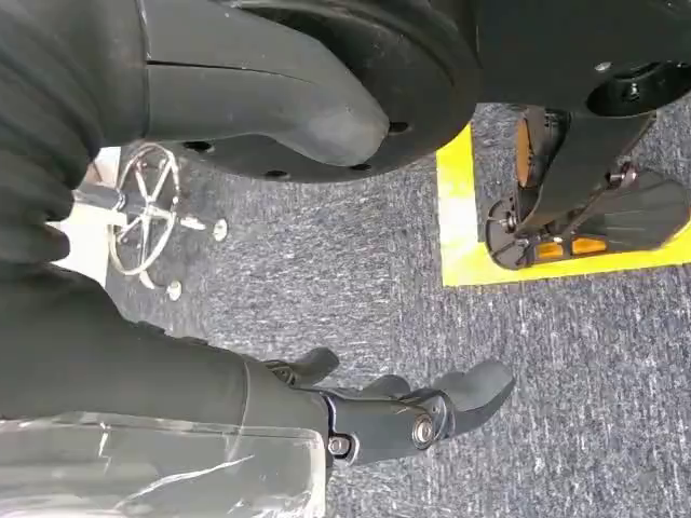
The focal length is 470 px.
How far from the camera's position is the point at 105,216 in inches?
52.07

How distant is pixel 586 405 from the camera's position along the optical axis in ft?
1.72

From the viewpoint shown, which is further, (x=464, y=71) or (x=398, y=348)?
(x=398, y=348)

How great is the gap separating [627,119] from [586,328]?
358mm

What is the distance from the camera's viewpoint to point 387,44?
11.3cm

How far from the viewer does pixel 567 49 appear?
0.18 m

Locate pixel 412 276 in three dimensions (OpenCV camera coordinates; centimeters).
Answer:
(10.4, 2.7, 71.0)

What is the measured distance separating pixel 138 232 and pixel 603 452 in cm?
113.8

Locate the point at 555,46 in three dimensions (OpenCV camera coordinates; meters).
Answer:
(0.082, -0.083, 0.175)

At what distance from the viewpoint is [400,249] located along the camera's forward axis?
0.73 m

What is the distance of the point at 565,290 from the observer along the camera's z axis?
1.826 feet

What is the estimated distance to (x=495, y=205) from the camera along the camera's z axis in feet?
2.05

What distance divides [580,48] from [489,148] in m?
0.50

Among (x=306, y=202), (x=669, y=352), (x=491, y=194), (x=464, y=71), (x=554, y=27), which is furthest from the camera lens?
(x=306, y=202)

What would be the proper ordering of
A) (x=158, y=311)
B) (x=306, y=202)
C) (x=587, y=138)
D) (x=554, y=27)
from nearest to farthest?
(x=554, y=27), (x=587, y=138), (x=306, y=202), (x=158, y=311)

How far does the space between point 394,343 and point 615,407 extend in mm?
318

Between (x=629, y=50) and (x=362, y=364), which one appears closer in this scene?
(x=629, y=50)

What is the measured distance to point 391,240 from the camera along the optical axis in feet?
2.44

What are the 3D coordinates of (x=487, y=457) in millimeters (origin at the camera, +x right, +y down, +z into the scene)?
(188, 263, 600)

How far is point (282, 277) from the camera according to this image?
902mm

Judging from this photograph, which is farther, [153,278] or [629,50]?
[153,278]

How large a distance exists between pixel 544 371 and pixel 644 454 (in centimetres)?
13.6

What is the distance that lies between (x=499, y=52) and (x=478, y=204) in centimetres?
49.2
